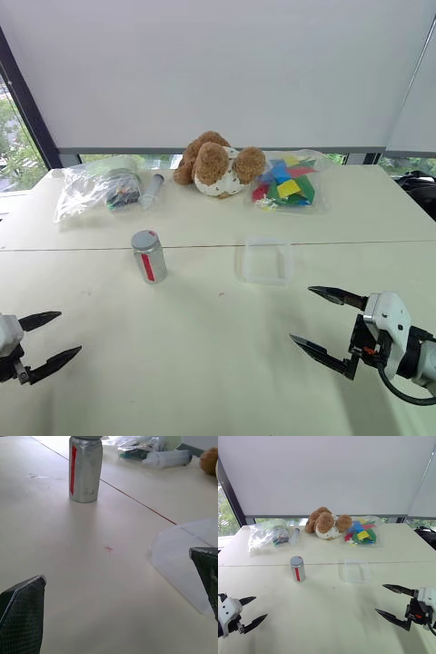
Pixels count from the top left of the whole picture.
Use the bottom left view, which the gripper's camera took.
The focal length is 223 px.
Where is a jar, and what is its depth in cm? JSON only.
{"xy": [86, 465], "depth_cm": 32.5}
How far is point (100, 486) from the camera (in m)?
0.43
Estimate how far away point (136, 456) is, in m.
0.57
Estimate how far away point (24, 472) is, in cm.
42.7
